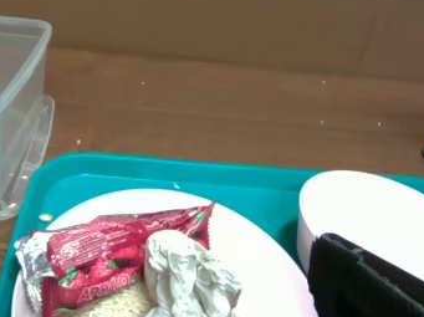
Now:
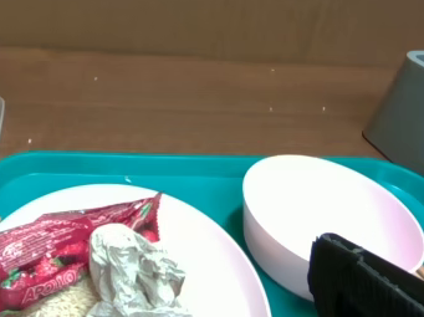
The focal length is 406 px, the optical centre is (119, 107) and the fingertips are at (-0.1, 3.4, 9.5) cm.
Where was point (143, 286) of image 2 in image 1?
[199, 295]
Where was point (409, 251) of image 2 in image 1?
out of view
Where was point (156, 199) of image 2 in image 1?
[209, 208]
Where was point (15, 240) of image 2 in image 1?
[72, 239]
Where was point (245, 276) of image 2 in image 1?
[301, 293]
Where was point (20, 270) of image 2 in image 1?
[77, 269]
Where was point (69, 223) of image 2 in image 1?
[123, 226]
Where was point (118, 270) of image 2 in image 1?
[178, 277]
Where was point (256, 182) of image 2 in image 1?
[313, 196]
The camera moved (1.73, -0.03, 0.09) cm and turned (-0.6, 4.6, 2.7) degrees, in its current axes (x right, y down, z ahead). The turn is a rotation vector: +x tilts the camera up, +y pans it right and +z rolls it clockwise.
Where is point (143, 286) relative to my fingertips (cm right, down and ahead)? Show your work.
In image 1: (199, 295)
Lens distortion: small
Without the rotation = (199, 295) rotated by (0.6, -4.6, -2.7) degrees = (174, 284)
Disparity in x = 174 − 143 = 31 px
Pixels from centre = 174 − 119 = 55 px
Depth = (focal length × move right − pixels from centre × move ahead) / disparity = (406 × 1.73 − 55 × 0.09) / 31 = (702.38 − 4.95) / 31 = 697.43 / 31 = 22.5 cm
Right of the camera = (x − centre x) × depth / focal length = (143 − 119) × 22.5 / 406 = 1.3 cm
Down from the camera = (y − centre y) × depth / focal length = (286 − 107) × 22.5 / 406 = 9.9 cm
From the fingertips = (right, down, depth) − fingertips = (1.3, 9.9, 22.5) − (-0.1, 3.4, 9.5) = (1.4, 6.5, 13.0) cm
Is that point where the fingertips would close? no
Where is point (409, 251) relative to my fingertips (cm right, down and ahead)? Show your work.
In image 1: out of view, so can't triangulate
Depth ≈ 26.7 cm
Right of the camera ≈ 19.4 cm
Down from the camera ≈ 9.7 cm
From the fingertips = (right, down, depth) − fingertips = (19.4, 9.7, 26.7) − (-0.1, 3.4, 9.5) = (19.5, 6.3, 17.2) cm
Is that point where the fingertips would close? no
